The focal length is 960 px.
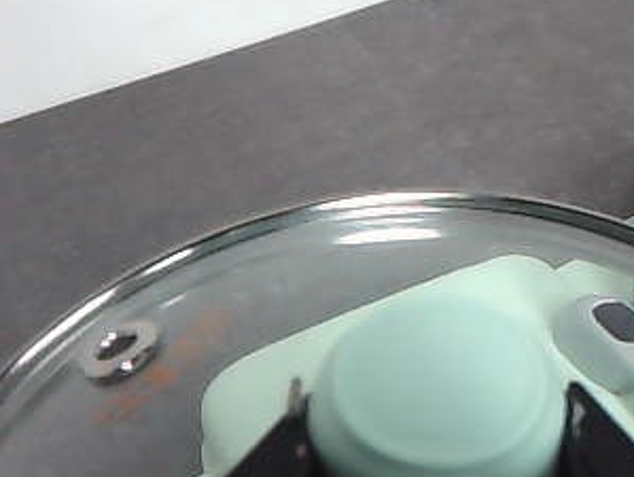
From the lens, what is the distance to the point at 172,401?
0.174 meters

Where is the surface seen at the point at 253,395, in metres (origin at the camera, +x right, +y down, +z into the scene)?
(-0.011, 0.027, 0.168)

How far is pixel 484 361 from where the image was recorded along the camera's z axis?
11.0 centimetres

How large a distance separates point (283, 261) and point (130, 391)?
0.119 ft

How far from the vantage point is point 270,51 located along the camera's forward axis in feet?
2.230

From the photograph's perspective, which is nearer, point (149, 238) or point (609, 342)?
point (609, 342)

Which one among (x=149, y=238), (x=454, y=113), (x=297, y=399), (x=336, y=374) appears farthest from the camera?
(x=454, y=113)

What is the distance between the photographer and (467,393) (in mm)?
107

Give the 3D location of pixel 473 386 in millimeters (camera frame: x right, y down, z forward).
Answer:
(18, 17, 107)

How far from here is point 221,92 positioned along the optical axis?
0.654m

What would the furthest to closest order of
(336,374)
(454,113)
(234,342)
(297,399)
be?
(454,113)
(234,342)
(297,399)
(336,374)

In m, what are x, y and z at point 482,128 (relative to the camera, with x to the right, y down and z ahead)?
(0.104, -0.069, 0.597)

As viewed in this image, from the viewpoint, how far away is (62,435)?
0.169 metres

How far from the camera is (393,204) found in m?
0.194

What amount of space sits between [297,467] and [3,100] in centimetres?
59.2

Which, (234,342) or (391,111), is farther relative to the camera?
(391,111)

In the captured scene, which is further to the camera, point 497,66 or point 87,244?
point 497,66

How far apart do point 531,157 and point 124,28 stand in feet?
0.918

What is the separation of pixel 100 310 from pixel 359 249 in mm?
49

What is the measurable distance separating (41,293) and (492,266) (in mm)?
404

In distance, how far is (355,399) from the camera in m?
0.108

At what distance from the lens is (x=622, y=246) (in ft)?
0.600
